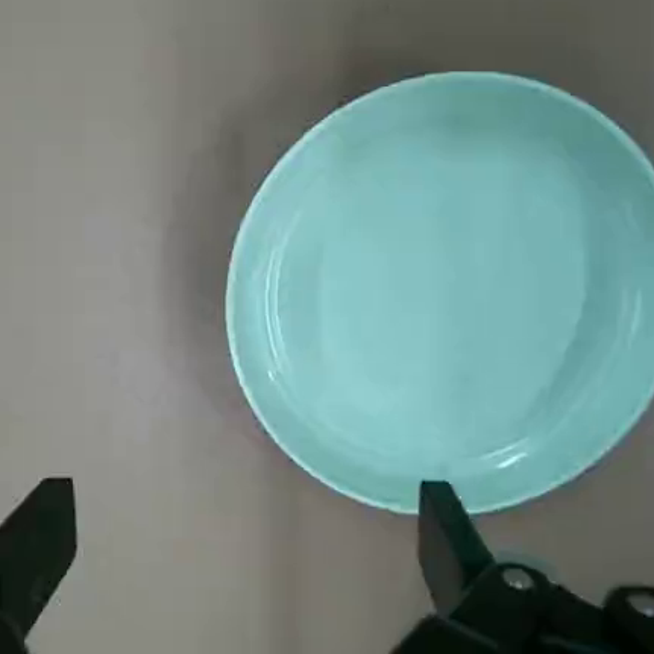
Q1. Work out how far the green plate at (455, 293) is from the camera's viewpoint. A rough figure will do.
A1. 28cm

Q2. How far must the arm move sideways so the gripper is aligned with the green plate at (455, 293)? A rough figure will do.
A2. right 9cm

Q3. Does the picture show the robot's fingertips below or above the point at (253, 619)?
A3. above

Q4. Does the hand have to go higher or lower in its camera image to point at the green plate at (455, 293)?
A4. up

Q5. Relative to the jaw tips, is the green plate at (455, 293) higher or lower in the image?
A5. higher

